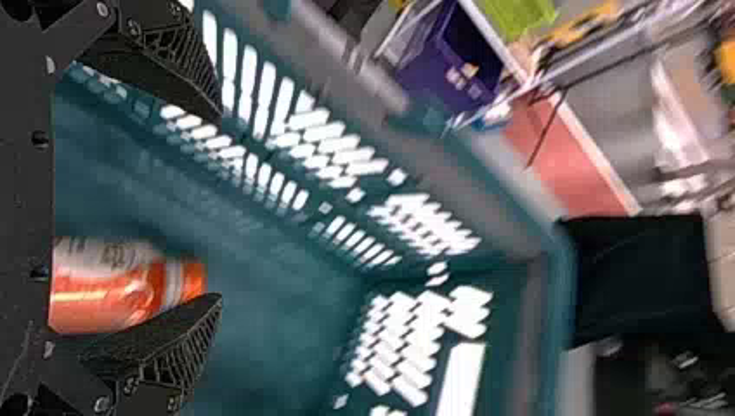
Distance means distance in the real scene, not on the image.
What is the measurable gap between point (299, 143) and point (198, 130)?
97 millimetres

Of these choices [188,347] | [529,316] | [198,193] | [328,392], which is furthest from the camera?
[328,392]

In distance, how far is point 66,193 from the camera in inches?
11.99

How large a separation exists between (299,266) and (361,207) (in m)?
0.133

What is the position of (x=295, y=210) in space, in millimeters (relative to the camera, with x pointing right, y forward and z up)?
(-72, 376, -4)

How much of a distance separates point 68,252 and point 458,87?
154.9 centimetres

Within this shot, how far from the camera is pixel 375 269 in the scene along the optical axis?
0.431 metres

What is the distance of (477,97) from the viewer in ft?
5.227

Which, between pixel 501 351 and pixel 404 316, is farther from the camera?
pixel 404 316

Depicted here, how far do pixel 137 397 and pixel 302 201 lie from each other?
243mm

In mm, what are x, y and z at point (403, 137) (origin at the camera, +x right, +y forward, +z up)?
(22, 235, 43)

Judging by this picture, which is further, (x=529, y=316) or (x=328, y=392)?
(x=328, y=392)

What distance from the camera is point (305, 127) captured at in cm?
25.9

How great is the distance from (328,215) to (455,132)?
0.171 meters

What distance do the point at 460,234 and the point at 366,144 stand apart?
0.113 metres

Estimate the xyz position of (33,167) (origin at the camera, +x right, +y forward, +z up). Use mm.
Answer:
(-78, 87, 9)

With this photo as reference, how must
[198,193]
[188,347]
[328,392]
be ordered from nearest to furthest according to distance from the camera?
[188,347], [198,193], [328,392]

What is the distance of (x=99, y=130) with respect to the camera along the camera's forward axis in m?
0.327

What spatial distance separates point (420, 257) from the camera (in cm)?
36.7

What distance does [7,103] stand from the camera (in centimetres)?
8.2

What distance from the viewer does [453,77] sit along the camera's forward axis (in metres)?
1.559

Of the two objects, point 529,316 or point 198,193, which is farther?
point 198,193

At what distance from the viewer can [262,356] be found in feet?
1.235
